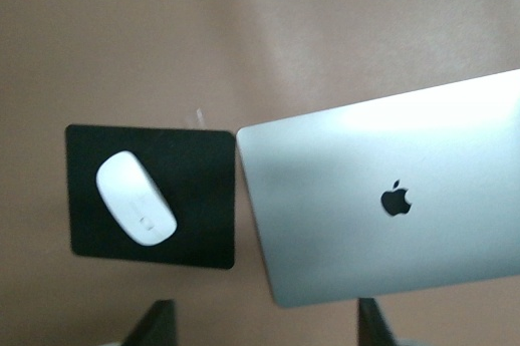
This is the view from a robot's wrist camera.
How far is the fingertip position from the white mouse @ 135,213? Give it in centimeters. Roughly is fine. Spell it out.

Thirty-two centimetres.

